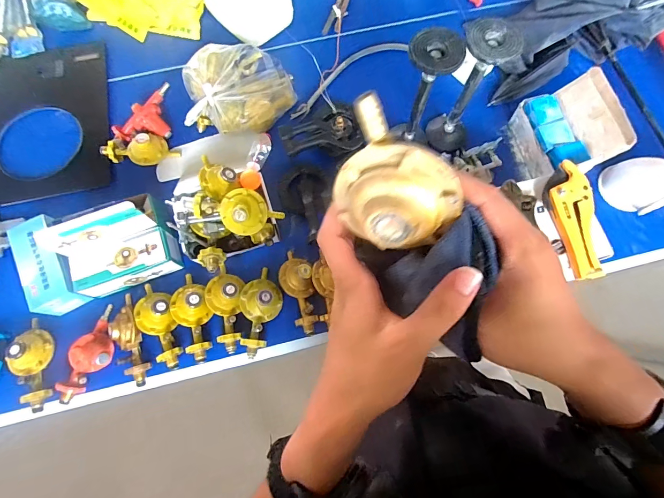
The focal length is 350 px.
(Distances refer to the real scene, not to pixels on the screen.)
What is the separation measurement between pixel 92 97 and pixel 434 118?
883 millimetres

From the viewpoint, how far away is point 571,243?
2.083 feet

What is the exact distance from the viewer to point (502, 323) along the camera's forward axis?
0.231 meters

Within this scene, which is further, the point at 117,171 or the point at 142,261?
the point at 117,171

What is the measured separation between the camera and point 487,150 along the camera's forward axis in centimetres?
80.0

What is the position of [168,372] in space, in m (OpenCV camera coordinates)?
(-0.311, 0.236, 0.674)

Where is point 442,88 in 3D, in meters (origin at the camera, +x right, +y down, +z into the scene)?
(0.264, -0.385, 0.848)

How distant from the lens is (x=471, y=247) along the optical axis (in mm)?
224

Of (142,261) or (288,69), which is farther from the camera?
(288,69)

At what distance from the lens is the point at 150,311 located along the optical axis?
68.5cm

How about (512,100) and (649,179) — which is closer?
(649,179)

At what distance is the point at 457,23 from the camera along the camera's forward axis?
100.5cm

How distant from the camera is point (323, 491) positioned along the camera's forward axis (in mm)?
245

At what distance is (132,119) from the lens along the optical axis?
0.845 m

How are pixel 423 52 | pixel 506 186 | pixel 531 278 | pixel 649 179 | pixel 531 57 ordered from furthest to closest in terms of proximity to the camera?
pixel 531 57 > pixel 649 179 > pixel 506 186 > pixel 423 52 > pixel 531 278

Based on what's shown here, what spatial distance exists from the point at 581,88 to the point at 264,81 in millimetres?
705

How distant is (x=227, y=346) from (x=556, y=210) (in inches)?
26.19

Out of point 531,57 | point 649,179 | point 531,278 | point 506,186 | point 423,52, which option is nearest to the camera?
point 531,278

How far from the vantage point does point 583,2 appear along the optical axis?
2.680ft

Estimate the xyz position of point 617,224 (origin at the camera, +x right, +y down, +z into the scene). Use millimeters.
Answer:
(642, -56, 795)

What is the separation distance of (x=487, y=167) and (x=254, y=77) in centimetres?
58.9

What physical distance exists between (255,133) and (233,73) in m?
0.136

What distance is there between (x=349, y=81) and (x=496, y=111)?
38.7 centimetres
